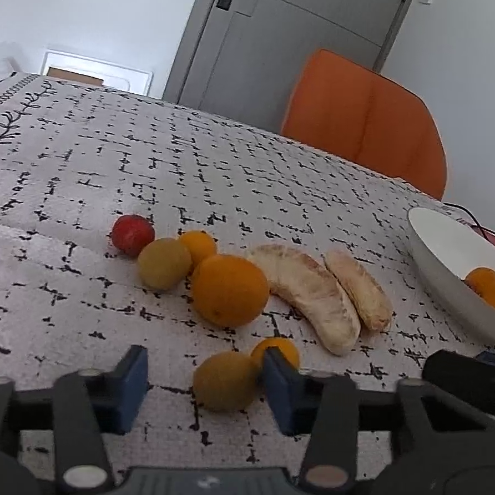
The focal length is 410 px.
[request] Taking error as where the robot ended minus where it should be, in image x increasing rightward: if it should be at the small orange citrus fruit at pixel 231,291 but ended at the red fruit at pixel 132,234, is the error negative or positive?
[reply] negative
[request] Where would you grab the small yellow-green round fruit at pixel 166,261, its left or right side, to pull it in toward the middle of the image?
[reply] right
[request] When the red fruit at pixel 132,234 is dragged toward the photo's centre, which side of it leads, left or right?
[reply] right
